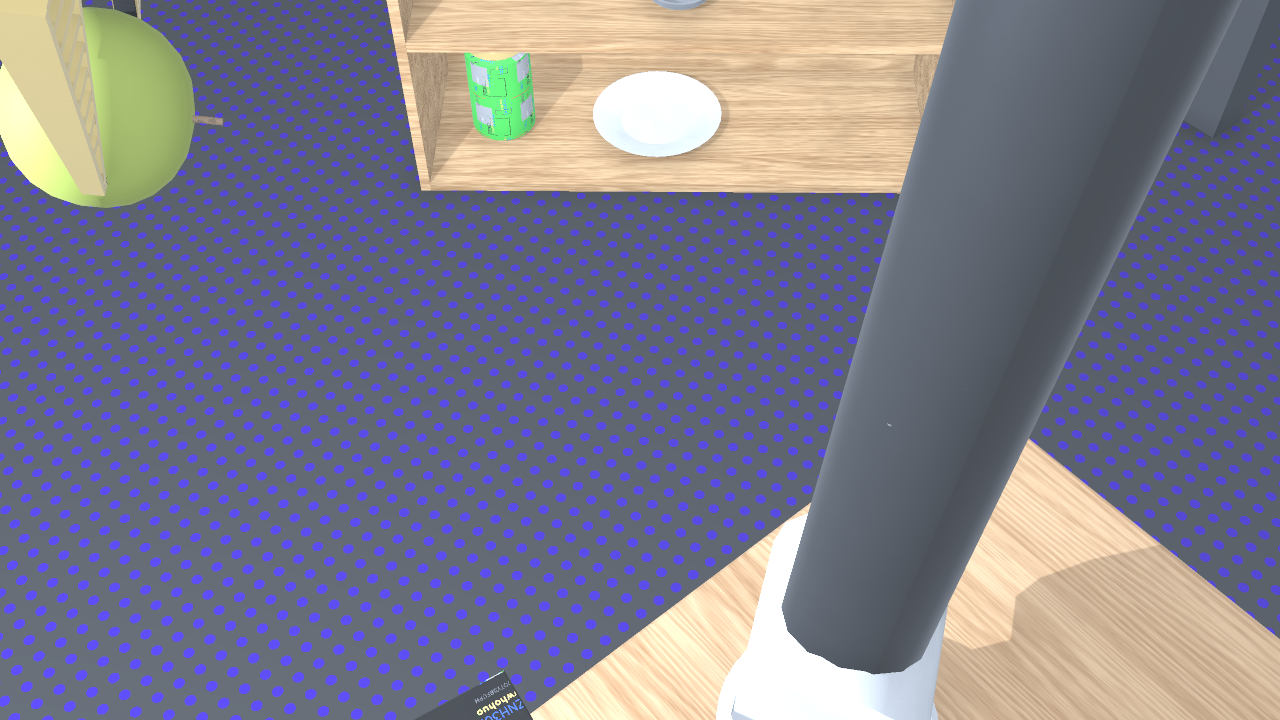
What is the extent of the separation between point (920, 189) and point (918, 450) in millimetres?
102

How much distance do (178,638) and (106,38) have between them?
1100mm

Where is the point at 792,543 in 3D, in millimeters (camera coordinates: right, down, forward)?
(70, 84, 634)

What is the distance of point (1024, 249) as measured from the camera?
37.4 centimetres

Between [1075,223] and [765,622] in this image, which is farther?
[765,622]

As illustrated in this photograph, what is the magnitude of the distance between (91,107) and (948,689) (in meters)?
0.522

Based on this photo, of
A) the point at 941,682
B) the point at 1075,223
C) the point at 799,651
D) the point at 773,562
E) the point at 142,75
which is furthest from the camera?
the point at 941,682

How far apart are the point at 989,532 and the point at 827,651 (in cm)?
25.6

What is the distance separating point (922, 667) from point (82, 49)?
410mm

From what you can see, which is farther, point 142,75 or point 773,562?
point 773,562

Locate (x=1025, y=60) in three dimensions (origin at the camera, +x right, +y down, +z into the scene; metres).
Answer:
(0.092, -0.072, 0.332)

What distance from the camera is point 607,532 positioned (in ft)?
4.957

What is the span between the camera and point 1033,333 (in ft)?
1.318

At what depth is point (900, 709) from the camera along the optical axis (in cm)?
57.5

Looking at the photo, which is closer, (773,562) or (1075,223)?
(1075,223)

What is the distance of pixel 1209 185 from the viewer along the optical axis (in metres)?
1.840

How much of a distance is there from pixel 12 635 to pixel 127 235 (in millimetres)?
577

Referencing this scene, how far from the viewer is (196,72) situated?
200.9cm

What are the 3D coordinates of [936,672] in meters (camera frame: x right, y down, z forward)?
(0.132, 0.139, 0.617)

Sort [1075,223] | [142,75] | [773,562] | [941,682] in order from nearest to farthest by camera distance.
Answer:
[1075,223]
[142,75]
[773,562]
[941,682]

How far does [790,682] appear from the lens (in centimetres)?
57.9

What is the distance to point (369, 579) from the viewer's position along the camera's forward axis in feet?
4.846

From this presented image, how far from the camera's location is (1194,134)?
74.95 inches
